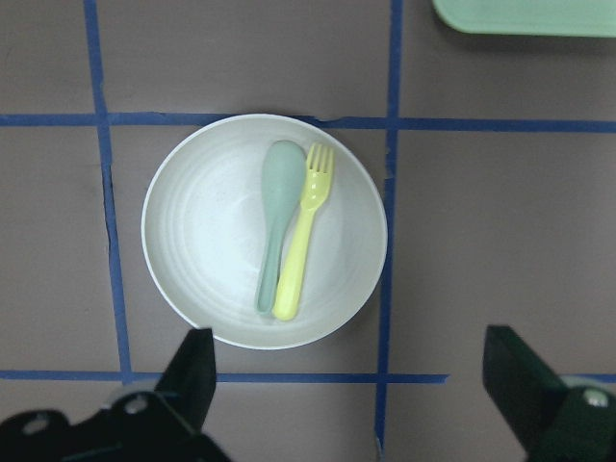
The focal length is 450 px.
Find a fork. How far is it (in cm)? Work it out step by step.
Pixel: (320, 161)
Opposite edges: (285, 319), (325, 145)
Apparent size = sqrt((325 - 285)^2 + (319 - 145)^2) = 179 px
Real size: about 15.8 cm
Depth = focal length * real size / apparent size = 450 * 15.8 / 179 = 39.7 cm
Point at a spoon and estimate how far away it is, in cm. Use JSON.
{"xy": [283, 173], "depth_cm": 37.7}
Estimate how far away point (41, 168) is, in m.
0.385
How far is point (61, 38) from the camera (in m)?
0.359
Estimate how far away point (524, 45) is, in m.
0.367
